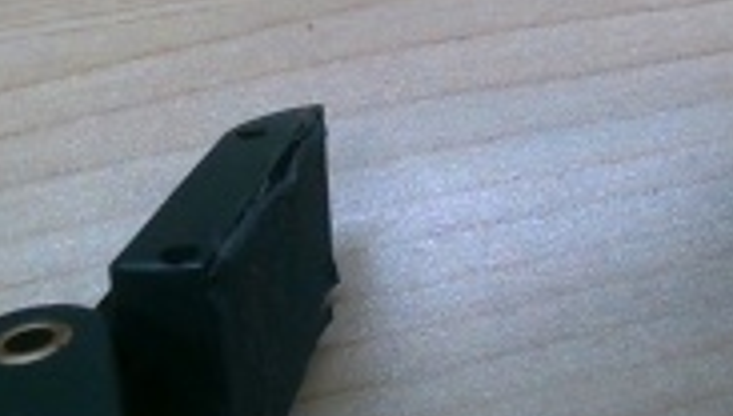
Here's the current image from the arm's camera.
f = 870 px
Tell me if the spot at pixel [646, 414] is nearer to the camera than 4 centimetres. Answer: No
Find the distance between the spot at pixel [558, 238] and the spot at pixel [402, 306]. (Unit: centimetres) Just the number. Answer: 2.1
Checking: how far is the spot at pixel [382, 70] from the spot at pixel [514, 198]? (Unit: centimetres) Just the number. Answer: 2.7
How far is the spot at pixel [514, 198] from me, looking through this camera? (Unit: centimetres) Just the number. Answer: 11.3
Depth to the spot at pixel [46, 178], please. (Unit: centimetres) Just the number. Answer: 12.2
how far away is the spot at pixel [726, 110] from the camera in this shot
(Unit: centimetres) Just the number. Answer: 11.4
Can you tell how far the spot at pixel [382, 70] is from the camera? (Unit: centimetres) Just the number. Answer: 12.3
